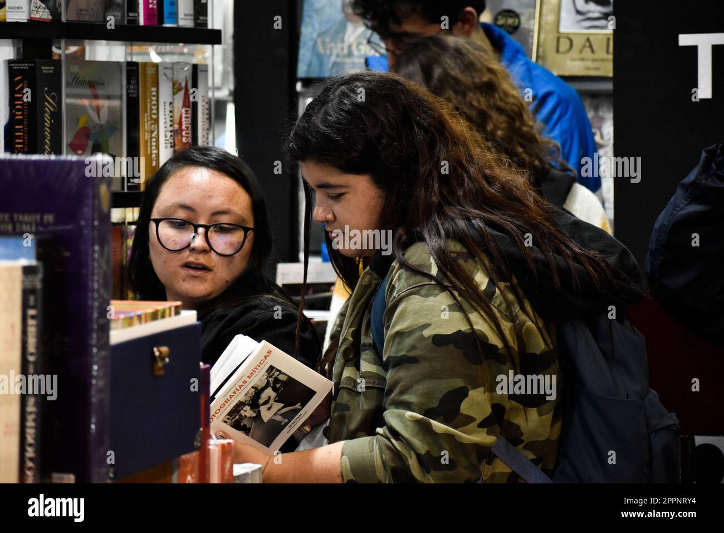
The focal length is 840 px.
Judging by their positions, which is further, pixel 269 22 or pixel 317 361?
pixel 269 22

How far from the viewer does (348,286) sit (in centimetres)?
227

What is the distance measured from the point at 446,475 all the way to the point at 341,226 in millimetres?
589

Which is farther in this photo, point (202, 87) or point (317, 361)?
point (202, 87)

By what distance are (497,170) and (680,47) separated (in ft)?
4.28

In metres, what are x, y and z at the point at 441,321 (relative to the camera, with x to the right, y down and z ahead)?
(0.15, 0.10, 1.60)

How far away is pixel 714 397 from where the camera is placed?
105 inches

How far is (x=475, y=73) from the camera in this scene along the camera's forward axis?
295 centimetres

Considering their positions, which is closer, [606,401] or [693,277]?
[606,401]

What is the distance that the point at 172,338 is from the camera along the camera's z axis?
130cm

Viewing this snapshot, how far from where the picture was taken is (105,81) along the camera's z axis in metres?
2.69

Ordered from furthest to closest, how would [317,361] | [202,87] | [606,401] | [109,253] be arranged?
1. [202,87]
2. [317,361]
3. [606,401]
4. [109,253]

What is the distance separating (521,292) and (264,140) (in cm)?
211

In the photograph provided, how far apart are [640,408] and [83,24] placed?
1940mm

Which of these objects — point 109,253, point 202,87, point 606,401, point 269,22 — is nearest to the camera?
point 109,253

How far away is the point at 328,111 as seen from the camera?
1834 millimetres

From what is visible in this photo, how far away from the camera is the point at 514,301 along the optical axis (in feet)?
5.48

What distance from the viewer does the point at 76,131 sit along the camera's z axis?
2.63 meters

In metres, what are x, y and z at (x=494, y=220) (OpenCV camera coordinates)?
(0.27, -0.09, 1.72)

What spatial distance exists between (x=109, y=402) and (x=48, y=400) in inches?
3.1

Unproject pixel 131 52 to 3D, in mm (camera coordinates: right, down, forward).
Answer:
(-774, -718, 2830)

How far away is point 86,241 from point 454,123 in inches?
42.5

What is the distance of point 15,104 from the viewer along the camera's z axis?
2.53 m
